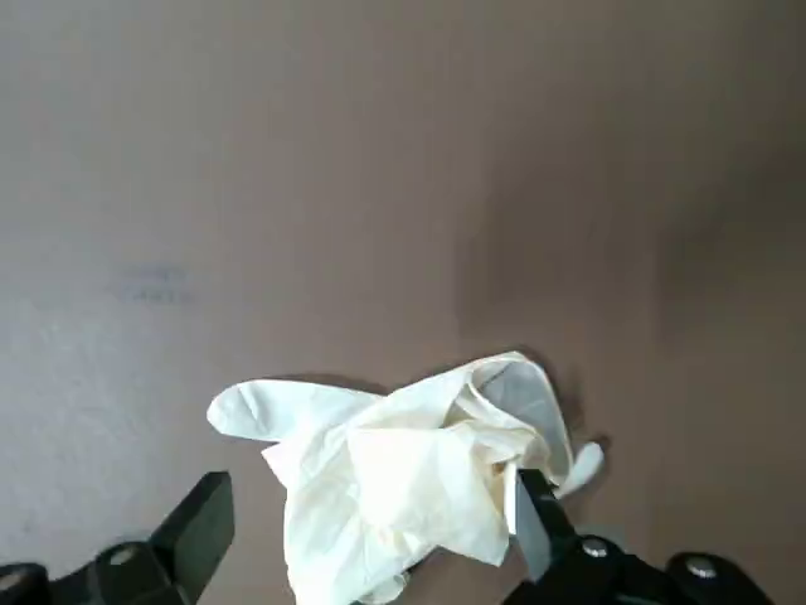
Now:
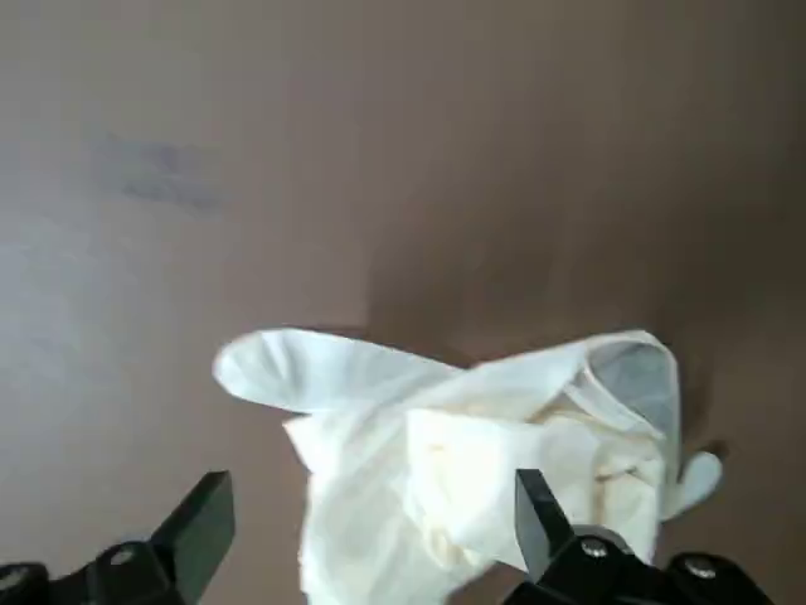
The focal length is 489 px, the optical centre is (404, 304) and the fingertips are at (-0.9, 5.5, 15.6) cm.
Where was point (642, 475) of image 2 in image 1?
[525, 461]
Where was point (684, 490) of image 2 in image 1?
[574, 473]
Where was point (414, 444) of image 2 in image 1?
[354, 456]
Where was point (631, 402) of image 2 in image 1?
[515, 407]
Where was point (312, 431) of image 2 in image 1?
[281, 455]
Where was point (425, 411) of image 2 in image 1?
[358, 430]
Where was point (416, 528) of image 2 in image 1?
[369, 525]
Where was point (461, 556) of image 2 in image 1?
[404, 544]
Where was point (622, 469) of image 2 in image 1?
[510, 457]
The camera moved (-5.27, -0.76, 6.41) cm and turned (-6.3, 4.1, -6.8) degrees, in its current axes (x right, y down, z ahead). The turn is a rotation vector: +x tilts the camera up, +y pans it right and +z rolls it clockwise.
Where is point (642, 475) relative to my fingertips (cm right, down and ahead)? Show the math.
Match in image 1: (525, 461)
Lens distortion: small
Corrected for the turn = (525, 461) rotated by (6.3, -4.1, 6.8) degrees = (470, 412)
Parallax in x = 470 - 642 = -172 px
Pixels from centre = 470 - 404 = 66 px
Depth = (focal length * move right - pixels from centre * move ahead) / parallax = (489 * (-5.27) - 66 * 6.41) / (-172) = (-2577.03 - 423.06) / (-172) = -3000.09 / (-172) = 17.4 cm
Right of the camera = (x - centre x) * depth / focal length = (642 - 404) * 17.4 / 489 = 8.5 cm
Down from the camera = (y - centre y) * depth / focal length = (475 - 304) * 17.4 / 489 = 6.1 cm
Offset = (right, down, depth) - fingertips = (8.5, 6.1, 17.4) - (-0.9, 5.5, 15.6) = (9.4, 0.6, 1.8) cm
Would closing now pinch that exact spot? no
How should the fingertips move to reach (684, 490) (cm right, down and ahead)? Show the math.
Match in image 1: (574, 473)
Lens distortion: small
Corrected for the turn = (574, 473) rotated by (6.3, -4.1, 6.8) degrees = (514, 428)
Parallax in x = 514 - 684 = -170 px
Pixels from centre = 514 - 404 = 110 px
Depth = (focal length * move right - pixels from centre * move ahead) / parallax = (489 * (-5.27) - 110 * 6.41) / (-170) = (-2577.03 - 705.1) / (-170) = -3282.13 / (-170) = 19.3 cm
Right of the camera ~ 11.2 cm
Down from the camera ~ 7.4 cm
Offset = (right, down, depth) - fingertips = (11.2, 7.4, 19.3) - (-0.9, 5.5, 15.6) = (12.1, 1.9, 3.7) cm
Would closing now pinch that exact spot? no
